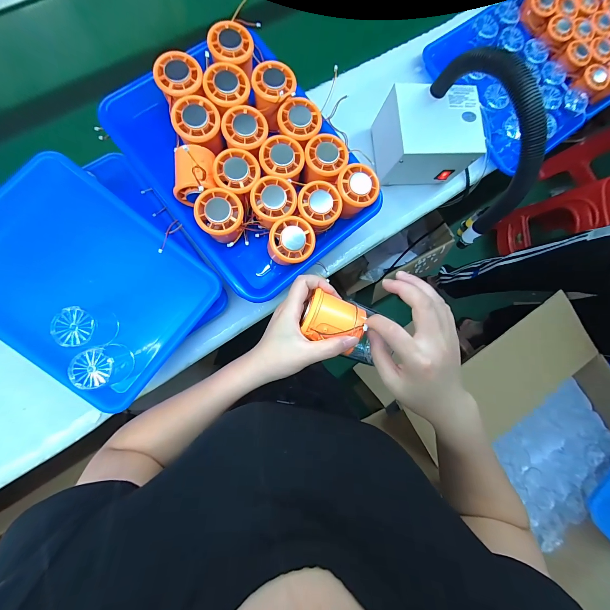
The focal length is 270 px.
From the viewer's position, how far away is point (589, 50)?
0.555 metres

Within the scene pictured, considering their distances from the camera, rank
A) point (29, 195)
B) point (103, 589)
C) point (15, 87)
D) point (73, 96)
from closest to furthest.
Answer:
point (103, 589)
point (29, 195)
point (73, 96)
point (15, 87)

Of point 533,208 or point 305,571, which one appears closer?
point 305,571

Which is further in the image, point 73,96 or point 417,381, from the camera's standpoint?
point 73,96

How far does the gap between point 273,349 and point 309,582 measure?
16.1 cm

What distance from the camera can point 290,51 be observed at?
0.637 meters

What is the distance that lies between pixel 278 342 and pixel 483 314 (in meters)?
1.217

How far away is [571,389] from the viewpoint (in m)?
0.738

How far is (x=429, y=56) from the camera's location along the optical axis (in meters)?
0.573

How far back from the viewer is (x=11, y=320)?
402 mm

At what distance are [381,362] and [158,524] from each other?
0.199 meters

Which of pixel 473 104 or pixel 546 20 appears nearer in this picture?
pixel 473 104

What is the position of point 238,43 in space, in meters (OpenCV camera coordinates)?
(-0.086, -0.335, 0.345)

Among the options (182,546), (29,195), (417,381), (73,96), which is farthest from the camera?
(73,96)

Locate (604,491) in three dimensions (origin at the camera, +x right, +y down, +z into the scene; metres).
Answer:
(0.674, 0.420, 0.606)

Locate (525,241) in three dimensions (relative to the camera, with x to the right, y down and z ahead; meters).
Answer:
(0.979, -0.283, 1.198)

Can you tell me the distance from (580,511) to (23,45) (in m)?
1.710

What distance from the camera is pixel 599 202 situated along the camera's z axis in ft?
3.114

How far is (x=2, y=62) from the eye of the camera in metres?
0.579

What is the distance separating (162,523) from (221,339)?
0.359 metres

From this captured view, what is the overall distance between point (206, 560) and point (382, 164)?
596mm

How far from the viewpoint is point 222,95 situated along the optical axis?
13.26 inches

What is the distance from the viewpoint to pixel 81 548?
0.449ft
